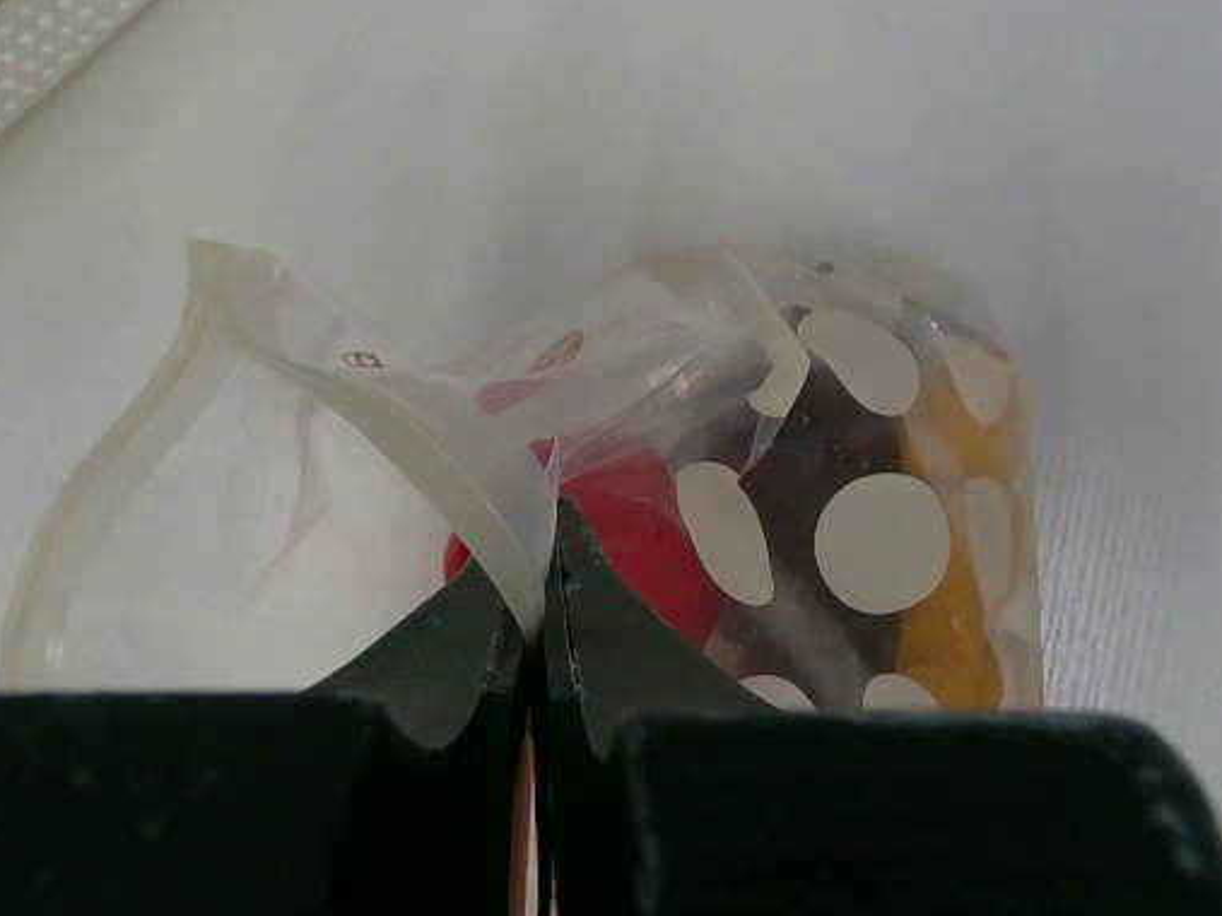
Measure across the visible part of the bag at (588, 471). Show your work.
True span ~ 33.8 cm
Endpoints: (88, 457), (1026, 485)
Span in pixels = sqrt((1026 - 88)**2 + (485 - 457)**2) = 938 px
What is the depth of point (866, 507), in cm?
23.7
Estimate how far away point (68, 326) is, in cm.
39.4
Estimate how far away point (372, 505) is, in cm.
34.5
